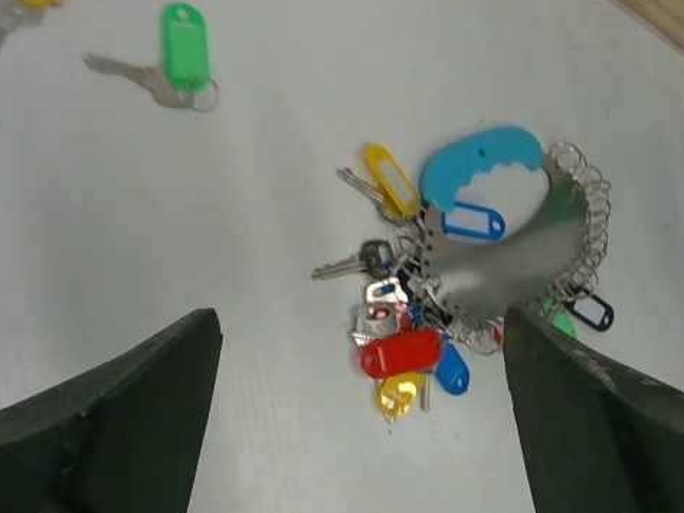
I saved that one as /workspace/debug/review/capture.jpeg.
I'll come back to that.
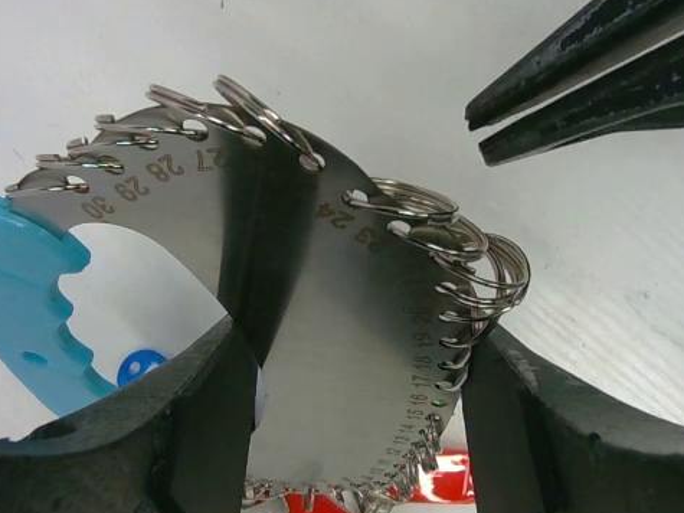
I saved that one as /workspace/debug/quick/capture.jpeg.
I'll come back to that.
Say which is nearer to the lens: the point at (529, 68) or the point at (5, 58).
the point at (529, 68)
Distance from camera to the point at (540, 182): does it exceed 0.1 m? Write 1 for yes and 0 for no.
1
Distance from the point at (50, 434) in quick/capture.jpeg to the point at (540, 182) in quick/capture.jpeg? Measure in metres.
about 0.225 m
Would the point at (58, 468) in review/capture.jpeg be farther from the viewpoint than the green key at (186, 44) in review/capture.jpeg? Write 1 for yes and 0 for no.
0
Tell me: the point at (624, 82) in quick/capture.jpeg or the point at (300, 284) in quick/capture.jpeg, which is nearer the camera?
the point at (624, 82) in quick/capture.jpeg
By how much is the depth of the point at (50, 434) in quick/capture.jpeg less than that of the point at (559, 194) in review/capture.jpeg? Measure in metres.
0.331 m
